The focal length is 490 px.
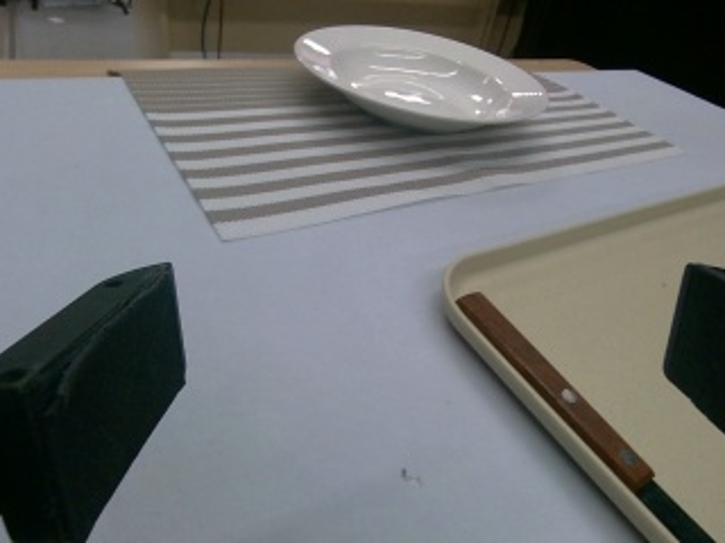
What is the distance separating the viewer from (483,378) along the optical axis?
0.20m

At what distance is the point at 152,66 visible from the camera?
435 mm

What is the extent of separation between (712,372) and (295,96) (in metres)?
0.38

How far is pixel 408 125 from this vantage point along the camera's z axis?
0.37 metres

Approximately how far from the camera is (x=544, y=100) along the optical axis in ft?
1.29

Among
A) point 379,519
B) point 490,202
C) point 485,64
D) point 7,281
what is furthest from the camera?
point 485,64

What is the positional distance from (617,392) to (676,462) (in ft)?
0.11

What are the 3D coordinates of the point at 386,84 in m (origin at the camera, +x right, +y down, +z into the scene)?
(0.021, -0.168, 0.440)

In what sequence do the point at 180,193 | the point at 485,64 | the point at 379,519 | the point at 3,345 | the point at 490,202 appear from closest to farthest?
the point at 379,519 < the point at 3,345 < the point at 180,193 < the point at 490,202 < the point at 485,64

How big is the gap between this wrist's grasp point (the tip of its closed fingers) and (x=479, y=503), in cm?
9.5

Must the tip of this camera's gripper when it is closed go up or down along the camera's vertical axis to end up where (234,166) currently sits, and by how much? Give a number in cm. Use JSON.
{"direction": "up", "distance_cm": 6.6}

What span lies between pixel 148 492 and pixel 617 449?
156mm

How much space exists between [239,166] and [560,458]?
0.769ft

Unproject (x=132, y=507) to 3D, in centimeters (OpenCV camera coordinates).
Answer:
(-6.8, 7.0, 14.6)

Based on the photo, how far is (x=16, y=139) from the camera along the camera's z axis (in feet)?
0.94

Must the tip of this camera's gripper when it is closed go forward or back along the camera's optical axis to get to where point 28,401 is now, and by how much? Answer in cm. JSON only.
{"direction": "back", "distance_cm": 5.7}

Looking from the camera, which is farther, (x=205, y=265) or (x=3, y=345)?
(x=205, y=265)

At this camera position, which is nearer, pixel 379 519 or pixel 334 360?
pixel 379 519

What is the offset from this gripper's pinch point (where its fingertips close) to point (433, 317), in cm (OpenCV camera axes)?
(2.1, 1.9, 11.6)

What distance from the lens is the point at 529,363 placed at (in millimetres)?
195

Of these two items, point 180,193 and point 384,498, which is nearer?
point 384,498

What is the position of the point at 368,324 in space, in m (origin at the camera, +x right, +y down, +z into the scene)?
(0.003, 0.023, 0.218)

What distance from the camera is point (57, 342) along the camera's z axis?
0.06 meters

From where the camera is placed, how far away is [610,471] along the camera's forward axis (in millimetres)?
165

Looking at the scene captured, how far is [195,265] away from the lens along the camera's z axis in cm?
22.9

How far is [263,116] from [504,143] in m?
0.19

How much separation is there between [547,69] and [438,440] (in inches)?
25.35
